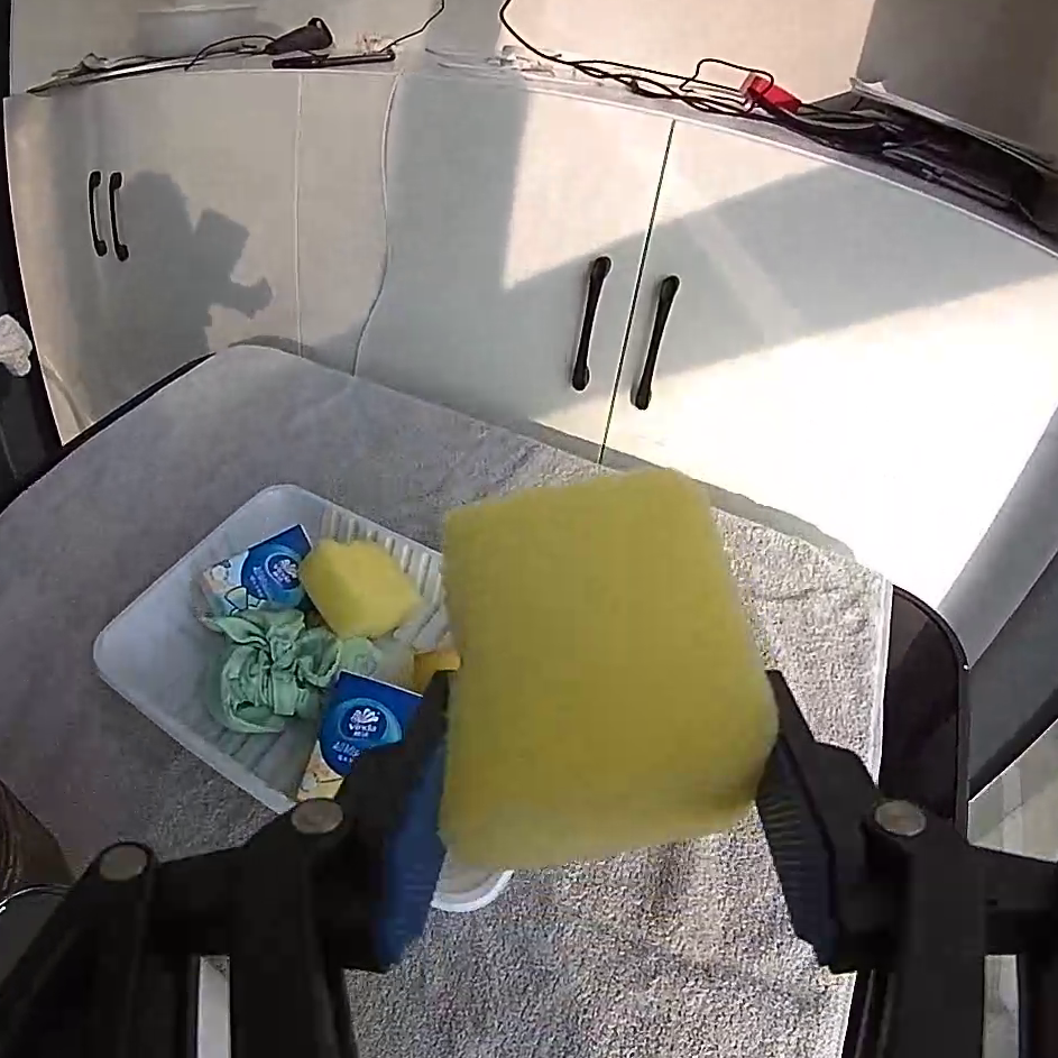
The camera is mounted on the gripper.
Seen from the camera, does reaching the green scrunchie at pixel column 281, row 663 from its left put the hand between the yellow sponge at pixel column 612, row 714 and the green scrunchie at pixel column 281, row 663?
no
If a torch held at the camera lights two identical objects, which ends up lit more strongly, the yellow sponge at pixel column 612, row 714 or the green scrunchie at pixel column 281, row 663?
the yellow sponge
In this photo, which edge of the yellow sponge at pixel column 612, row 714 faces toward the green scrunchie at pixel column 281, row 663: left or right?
left
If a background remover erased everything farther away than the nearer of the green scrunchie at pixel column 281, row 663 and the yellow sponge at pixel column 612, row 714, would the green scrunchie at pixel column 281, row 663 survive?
no
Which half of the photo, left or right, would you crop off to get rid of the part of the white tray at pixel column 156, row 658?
left
